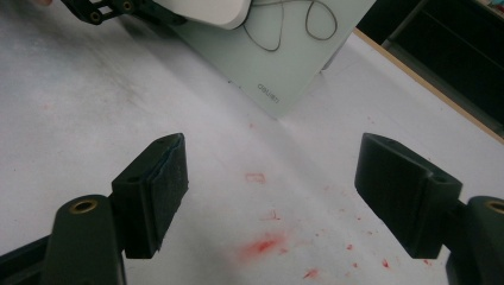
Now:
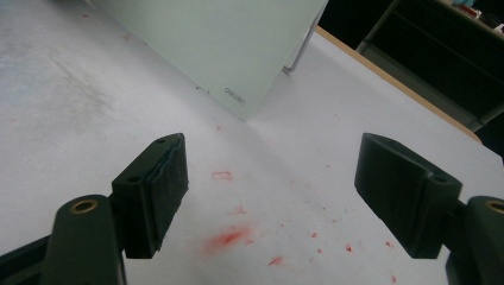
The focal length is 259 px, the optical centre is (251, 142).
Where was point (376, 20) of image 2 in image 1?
[402, 19]
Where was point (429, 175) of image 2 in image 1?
on the gripper
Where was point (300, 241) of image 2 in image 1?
[335, 253]
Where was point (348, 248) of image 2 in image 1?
[385, 264]
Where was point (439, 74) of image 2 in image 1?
[465, 78]
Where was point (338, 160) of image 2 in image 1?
hidden
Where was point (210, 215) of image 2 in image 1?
[244, 220]
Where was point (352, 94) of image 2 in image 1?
[385, 96]
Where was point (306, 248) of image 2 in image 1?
[341, 261]
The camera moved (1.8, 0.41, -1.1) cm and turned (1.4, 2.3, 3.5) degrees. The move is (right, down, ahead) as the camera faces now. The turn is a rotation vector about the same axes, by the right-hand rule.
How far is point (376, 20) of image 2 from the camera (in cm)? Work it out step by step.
Same point in image 1: (402, 19)
Lens distortion: small
Without the rotation = (402, 19) rotated by (-1.4, -2.3, -3.5) degrees = (380, 21)
Shift in x = 380 - 376 = 4 px, too small to triangulate
Depth ≈ 152.6 cm
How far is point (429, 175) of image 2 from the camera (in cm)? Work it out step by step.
Same point in image 1: it moves with the camera, so can't triangulate
Depth ≈ 7.0 cm
